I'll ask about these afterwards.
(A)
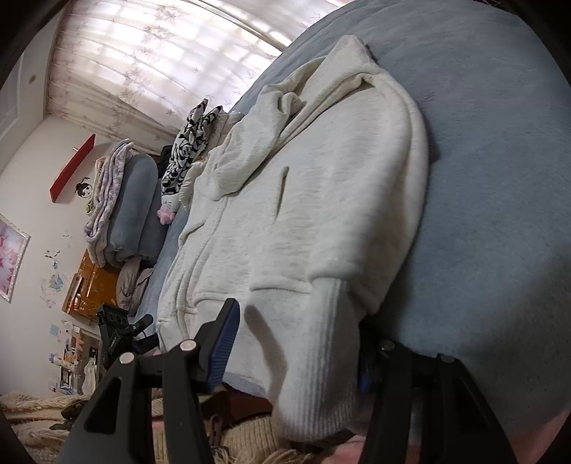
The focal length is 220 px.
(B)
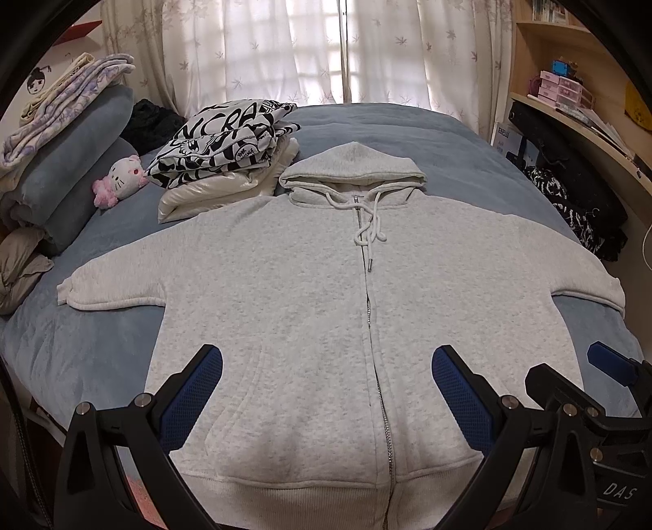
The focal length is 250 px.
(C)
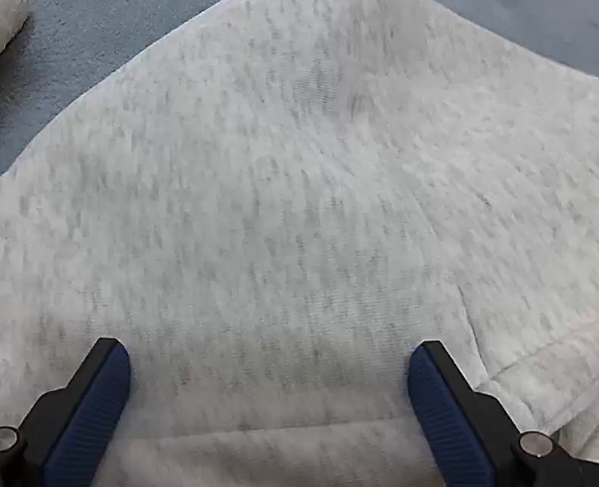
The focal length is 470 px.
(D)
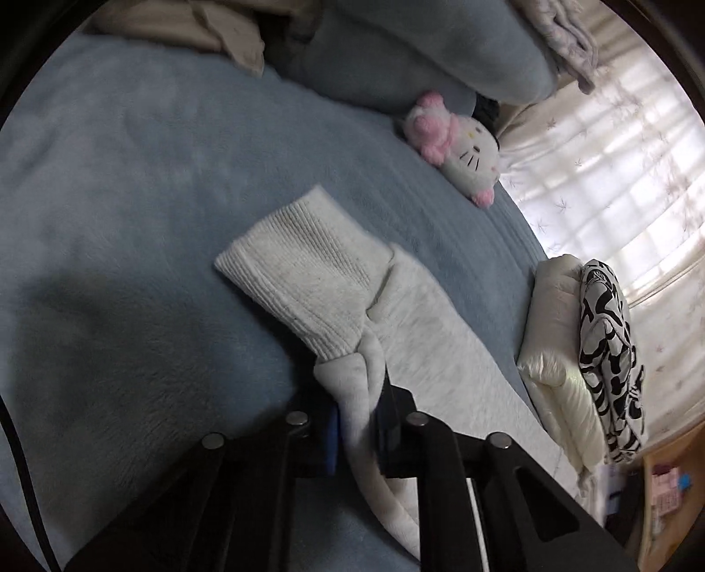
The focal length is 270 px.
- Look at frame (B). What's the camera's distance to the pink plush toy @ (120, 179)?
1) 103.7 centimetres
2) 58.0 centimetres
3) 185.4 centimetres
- 2)
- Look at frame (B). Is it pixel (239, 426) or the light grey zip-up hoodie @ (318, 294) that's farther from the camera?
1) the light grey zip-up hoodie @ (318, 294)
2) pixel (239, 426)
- 1)
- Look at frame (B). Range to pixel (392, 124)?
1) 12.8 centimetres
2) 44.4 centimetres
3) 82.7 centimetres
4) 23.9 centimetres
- 3)
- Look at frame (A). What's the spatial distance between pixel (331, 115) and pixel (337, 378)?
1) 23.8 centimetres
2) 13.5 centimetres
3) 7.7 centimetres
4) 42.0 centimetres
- 1)
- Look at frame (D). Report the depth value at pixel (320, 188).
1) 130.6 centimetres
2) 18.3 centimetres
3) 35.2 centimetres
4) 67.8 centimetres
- 2)
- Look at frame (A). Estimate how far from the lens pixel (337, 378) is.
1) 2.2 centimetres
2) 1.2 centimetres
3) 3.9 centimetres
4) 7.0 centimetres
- 4)
